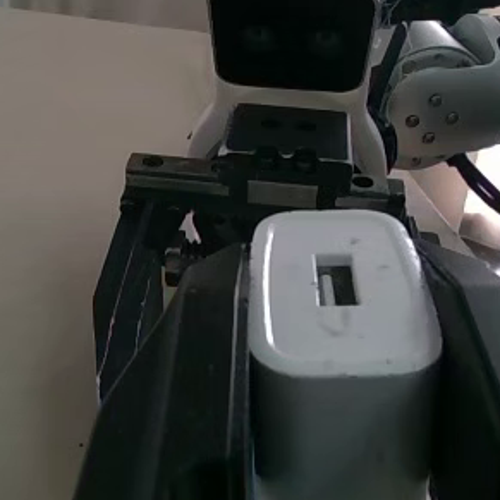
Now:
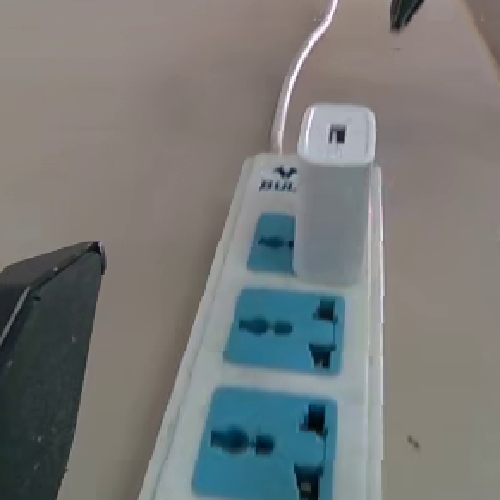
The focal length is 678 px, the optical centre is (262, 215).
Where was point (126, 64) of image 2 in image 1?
out of view
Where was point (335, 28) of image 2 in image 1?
hidden
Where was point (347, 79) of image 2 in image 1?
hidden
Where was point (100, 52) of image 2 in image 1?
out of view
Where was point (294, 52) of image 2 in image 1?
hidden
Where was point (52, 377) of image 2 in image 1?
on the gripper
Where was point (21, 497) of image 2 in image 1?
on the gripper
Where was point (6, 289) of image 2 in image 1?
on the gripper
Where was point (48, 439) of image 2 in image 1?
on the gripper
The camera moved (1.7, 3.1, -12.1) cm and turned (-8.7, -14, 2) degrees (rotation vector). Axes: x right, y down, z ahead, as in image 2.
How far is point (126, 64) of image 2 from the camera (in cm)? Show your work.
Same point in image 1: out of view, so can't triangulate
Estimated depth ≈ 43.6 cm
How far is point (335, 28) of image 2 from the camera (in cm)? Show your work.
Same point in image 1: hidden, so can't triangulate
Estimated depth ≈ 48.9 cm
